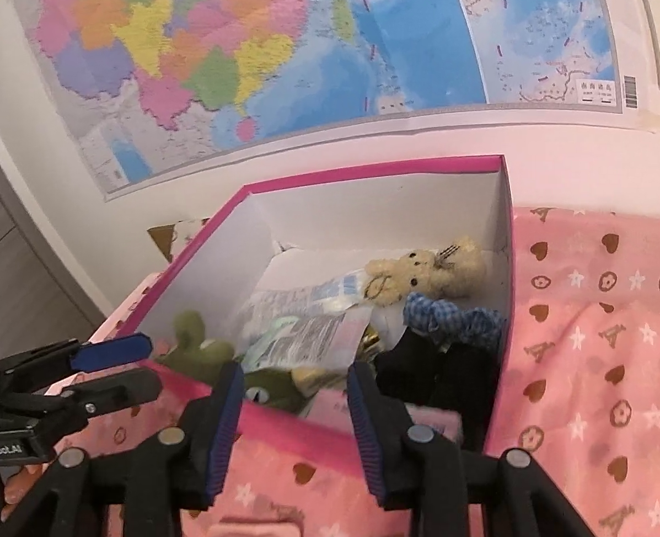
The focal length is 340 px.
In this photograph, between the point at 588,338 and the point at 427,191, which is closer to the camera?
the point at 588,338

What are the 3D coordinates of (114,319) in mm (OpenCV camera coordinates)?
(-349, 80, 472)

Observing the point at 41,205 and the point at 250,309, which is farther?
the point at 41,205

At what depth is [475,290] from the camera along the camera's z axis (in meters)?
0.276

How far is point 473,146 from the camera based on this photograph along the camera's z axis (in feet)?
0.929

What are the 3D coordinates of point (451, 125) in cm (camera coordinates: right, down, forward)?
(11.3, -13.0, 27.9)

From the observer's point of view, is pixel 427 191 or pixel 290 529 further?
pixel 427 191

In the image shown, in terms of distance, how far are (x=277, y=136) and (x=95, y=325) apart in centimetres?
135.1

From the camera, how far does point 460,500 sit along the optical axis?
5.3 centimetres

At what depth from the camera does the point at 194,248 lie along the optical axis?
33.0cm

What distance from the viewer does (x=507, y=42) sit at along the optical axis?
20.2 centimetres

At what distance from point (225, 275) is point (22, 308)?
1.240 metres

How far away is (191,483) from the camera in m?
0.061

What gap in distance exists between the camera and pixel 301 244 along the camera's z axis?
423mm

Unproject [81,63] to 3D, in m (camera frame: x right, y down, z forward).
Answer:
(-0.416, -0.371, 0.395)

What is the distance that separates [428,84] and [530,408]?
27.0cm

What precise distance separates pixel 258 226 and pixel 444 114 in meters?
0.250

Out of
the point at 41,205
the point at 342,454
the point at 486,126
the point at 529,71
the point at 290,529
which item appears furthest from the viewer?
the point at 41,205

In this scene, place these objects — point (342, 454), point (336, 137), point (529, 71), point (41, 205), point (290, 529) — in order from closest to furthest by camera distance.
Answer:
point (342, 454)
point (290, 529)
point (529, 71)
point (336, 137)
point (41, 205)

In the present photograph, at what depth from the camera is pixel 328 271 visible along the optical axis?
1.238ft

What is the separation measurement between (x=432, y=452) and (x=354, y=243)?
0.324 meters

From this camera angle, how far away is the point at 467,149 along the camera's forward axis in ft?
0.949

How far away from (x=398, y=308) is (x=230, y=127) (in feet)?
0.956
